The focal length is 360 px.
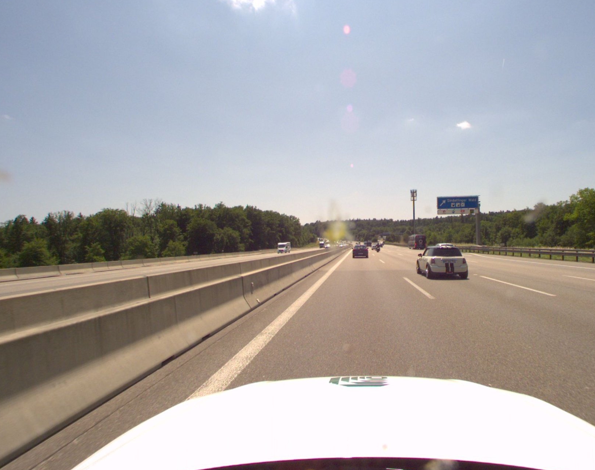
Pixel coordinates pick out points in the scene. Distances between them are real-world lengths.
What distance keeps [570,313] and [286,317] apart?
6064mm

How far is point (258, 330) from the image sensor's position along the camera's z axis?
6.55 m

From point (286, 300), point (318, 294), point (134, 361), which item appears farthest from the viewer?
point (318, 294)

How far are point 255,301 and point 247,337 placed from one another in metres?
2.66

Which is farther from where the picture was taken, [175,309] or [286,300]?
[286,300]

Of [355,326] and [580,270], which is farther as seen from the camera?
[580,270]

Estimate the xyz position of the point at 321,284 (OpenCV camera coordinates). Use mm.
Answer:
(1025, 1902, 13829)

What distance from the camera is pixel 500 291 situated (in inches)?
400

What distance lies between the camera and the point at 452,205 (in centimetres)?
5557

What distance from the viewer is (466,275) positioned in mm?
12727

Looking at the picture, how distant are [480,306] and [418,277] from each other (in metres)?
7.10

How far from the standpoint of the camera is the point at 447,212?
55.7 m

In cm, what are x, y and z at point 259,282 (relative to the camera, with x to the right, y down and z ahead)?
(-95, 126, 984)

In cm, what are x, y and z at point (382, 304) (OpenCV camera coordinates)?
(219, 175, 876)

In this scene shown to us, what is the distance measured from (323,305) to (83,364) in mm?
5814

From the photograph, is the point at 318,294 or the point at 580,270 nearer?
the point at 318,294

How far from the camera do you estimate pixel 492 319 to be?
6575 millimetres

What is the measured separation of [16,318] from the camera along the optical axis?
5432 millimetres

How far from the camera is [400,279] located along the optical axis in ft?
47.6

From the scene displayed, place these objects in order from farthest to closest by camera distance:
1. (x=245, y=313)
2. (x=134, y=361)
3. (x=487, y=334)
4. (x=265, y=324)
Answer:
(x=245, y=313) > (x=265, y=324) > (x=487, y=334) > (x=134, y=361)

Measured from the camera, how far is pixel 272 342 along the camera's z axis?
5.73 metres

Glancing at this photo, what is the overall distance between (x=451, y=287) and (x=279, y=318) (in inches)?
261

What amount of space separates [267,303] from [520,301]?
6544 mm
